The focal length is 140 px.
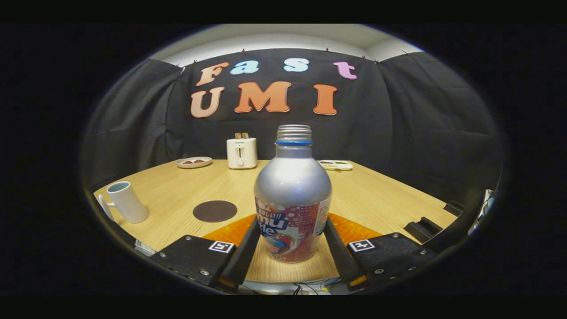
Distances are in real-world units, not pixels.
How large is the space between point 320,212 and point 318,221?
1.2 centimetres

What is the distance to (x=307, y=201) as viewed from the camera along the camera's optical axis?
0.330 feet

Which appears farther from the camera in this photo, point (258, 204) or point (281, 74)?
point (281, 74)

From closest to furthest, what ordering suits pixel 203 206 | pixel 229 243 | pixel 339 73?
pixel 229 243 < pixel 203 206 < pixel 339 73

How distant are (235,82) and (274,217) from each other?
3.741 feet

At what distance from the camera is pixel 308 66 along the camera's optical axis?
84.1 cm

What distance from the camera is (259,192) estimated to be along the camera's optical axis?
110mm

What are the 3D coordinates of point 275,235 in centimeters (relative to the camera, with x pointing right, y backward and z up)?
(-1.1, -11.3, -7.6)

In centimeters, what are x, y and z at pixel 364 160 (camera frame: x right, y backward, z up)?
(58.5, -97.6, 2.0)

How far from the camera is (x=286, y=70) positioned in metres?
0.851

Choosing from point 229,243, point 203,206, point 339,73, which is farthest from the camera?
point 339,73

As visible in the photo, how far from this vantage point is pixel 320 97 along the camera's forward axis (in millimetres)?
898

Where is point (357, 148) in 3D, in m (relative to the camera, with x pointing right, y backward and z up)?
(0.517, -0.960, 0.121)

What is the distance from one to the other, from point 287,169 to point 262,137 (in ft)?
2.929

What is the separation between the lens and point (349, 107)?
901 millimetres

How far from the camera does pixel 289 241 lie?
112 mm

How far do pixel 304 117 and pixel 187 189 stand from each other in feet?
2.770

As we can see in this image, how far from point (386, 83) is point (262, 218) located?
1.437 metres

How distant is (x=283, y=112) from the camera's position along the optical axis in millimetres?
923

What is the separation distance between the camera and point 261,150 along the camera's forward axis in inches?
38.44

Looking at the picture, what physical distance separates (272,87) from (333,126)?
54.1 centimetres

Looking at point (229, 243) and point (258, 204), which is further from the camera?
point (258, 204)

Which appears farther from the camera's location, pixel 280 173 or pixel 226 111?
pixel 226 111
